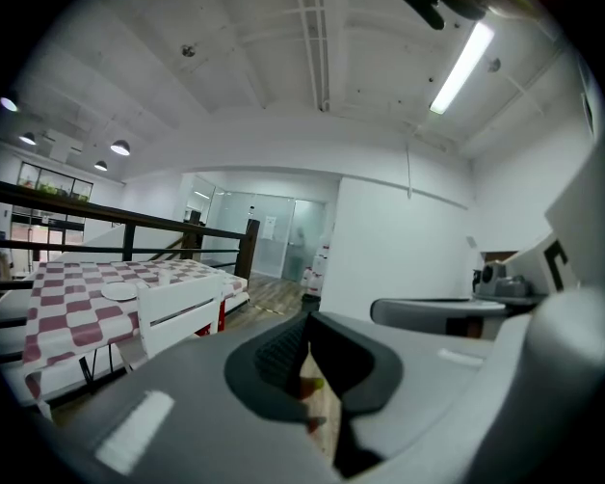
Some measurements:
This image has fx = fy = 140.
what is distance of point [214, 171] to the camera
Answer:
99.9 inches
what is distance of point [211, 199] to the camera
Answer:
161.9 inches
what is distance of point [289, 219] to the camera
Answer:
161.0 inches
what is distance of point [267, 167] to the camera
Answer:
85.3 inches
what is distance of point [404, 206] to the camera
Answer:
71.9 inches
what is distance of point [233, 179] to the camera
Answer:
162.8 inches
